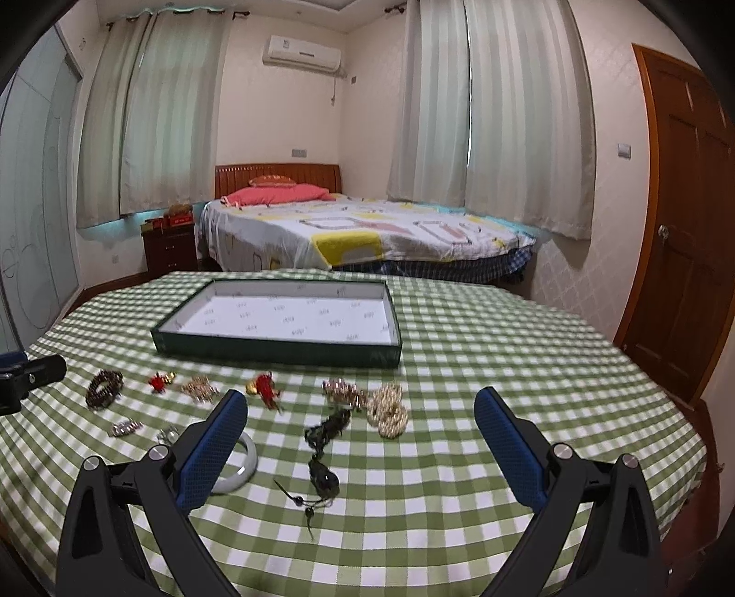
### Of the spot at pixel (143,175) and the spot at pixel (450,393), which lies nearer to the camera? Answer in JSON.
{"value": "spot at pixel (450,393)"}

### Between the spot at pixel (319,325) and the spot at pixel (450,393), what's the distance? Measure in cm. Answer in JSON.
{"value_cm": 21}

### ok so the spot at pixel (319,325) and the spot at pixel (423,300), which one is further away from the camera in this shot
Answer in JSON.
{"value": "spot at pixel (423,300)"}

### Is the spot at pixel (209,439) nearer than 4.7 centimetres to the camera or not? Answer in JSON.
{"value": false}

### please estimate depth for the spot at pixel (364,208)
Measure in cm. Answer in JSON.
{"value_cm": 161}

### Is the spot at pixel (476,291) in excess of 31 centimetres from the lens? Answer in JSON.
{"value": true}

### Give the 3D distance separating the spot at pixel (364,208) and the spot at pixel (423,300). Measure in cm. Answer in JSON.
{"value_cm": 127}

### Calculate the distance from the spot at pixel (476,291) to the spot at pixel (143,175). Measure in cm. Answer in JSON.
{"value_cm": 256}

